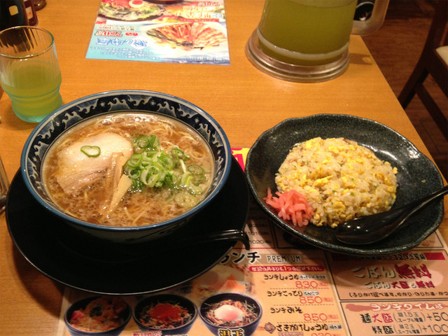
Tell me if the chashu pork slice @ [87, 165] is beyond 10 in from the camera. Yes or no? yes
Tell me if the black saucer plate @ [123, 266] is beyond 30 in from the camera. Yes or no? no
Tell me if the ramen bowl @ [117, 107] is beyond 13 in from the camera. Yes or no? yes
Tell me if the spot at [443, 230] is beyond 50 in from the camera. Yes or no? no
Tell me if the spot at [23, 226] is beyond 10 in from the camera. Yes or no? yes
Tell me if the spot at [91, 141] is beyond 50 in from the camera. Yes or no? no
